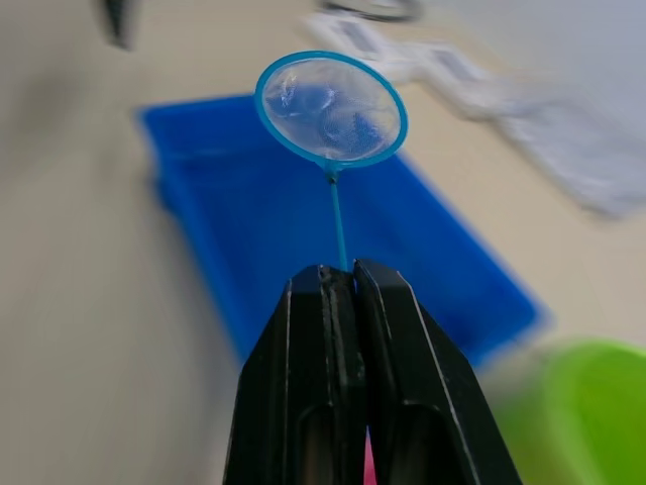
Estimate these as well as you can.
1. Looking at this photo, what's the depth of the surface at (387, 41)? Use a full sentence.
Judging by eye, the surface at (387, 41) is 64.0 centimetres from the camera.
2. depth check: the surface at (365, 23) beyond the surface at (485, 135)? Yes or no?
yes
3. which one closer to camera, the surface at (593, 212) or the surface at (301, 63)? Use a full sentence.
Out of the surface at (593, 212) and the surface at (301, 63), closest to the camera is the surface at (301, 63).
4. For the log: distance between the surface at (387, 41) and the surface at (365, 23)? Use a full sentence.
The vector from the surface at (387, 41) to the surface at (365, 23) has a length of 6.8 centimetres.
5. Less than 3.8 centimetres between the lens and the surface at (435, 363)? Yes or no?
no
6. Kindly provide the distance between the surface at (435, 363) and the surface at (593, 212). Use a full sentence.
The surface at (435, 363) and the surface at (593, 212) sit about 49.9 centimetres from each other.
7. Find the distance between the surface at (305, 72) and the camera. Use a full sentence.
The range from the camera to the surface at (305, 72) is 20.1 centimetres.
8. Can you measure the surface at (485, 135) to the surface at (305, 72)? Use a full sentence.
Going straight from the surface at (485, 135) to the surface at (305, 72) covers 39.8 centimetres.
